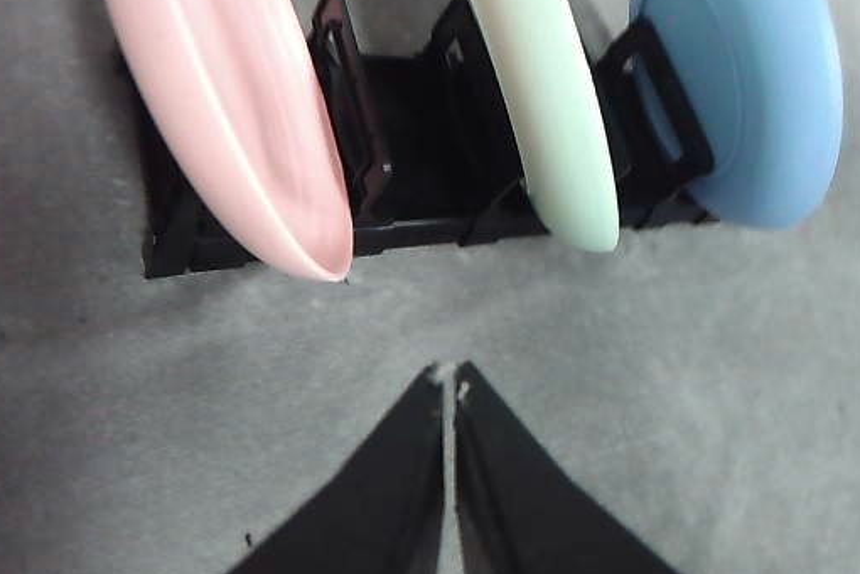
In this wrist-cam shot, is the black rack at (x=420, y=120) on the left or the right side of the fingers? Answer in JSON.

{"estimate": "left"}

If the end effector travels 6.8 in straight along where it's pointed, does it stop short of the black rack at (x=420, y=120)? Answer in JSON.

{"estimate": true}

